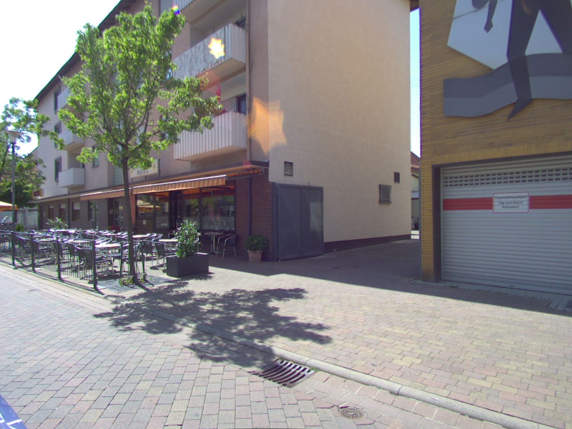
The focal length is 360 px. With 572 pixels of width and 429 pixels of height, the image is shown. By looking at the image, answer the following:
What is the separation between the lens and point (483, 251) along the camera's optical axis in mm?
7409

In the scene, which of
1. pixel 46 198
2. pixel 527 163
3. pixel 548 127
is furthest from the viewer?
pixel 46 198

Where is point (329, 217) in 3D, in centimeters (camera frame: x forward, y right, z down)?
(1361, 162, 13)

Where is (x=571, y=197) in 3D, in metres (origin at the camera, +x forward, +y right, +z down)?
(6.46, 4.95, -0.29)

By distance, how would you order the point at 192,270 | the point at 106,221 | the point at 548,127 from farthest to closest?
the point at 106,221, the point at 192,270, the point at 548,127

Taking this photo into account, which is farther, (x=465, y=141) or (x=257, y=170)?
(x=257, y=170)

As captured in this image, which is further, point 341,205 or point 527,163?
point 341,205

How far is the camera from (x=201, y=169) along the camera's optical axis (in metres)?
14.1

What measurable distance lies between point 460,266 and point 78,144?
2481 cm

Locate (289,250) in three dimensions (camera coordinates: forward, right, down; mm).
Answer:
(11784, 109, 1157)

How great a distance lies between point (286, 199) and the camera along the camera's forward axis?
1168cm

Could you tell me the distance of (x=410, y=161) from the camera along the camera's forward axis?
18697 mm

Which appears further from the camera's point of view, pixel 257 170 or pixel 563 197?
pixel 257 170

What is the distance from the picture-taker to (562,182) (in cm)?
652

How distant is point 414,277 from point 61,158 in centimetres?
2972

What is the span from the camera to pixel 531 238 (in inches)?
270

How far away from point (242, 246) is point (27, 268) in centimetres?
659

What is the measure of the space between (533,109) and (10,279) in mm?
12148

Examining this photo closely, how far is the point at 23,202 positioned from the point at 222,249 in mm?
31532

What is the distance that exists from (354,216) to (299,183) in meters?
3.62

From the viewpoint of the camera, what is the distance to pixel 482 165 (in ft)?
24.3

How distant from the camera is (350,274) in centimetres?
898

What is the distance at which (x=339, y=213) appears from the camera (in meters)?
14.1
